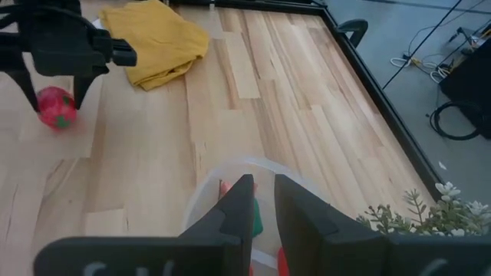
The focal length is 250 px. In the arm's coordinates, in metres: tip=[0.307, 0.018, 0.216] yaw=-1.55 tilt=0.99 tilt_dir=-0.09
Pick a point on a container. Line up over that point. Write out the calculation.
Container: at (259, 167)
Where the gripper would land: (222, 269)
Gap right in the picture ~ 0.042 m
Gap up in the picture ~ 0.121 m
Picture right, in the arm's axes = (cos(yaw), sin(yaw)) = (cos(-1.55), sin(-1.55)) = (0.021, -1.000)
Picture up, in the arm's axes = (-sin(yaw), cos(yaw)) = (1.000, 0.021)
Move = gap right * picture right + gap up * picture up = 0.042 * (0.021, -1.000) + 0.121 * (1.000, 0.021) = (0.122, -0.039) m
New position = tip + move = (0.307, 0.018) + (0.122, -0.039) = (0.429, -0.021) m
Distance to move = sqrt(0.122**2 + (-0.039)**2) = 0.128 m
Lined up to begin with (within 0.02 m)? 0.128 >= 0.02, so no
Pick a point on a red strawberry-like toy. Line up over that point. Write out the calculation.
Red strawberry-like toy: at (57, 114)
Where the gripper would land: (222, 269)
Gap right in the picture ~ -0.232 m
Gap up in the picture ~ 0.169 m
Picture right, in the arm's axes = (cos(yaw), sin(yaw)) = (cos(-1.55), sin(-1.55)) = (0.021, -1.000)
Picture up, in the arm's axes = (-sin(yaw), cos(yaw)) = (1.000, 0.021)
Move = gap right * picture right + gap up * picture up = -0.232 * (0.021, -1.000) + 0.169 * (1.000, 0.021) = (0.164, 0.236) m
New position = tip + move = (0.307, 0.018) + (0.164, 0.236) = (0.471, 0.254) m
Distance to move = sqrt(0.164**2 + 0.236**2) = 0.287 m
Lined up to begin with (within 0.02 m)? 0.287 >= 0.02, so no
